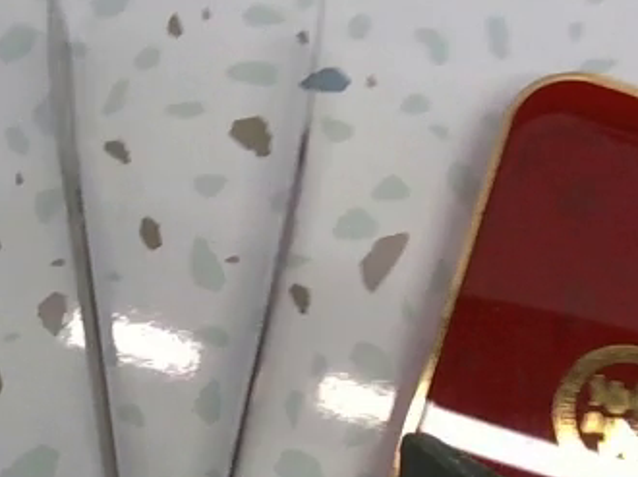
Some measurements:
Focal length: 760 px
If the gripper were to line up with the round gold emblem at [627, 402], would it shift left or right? Right
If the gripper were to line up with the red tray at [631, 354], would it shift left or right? Right
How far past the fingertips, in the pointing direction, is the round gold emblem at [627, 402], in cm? Approx. 8.8 cm
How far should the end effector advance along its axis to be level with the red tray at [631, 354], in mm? Approx. 103 mm
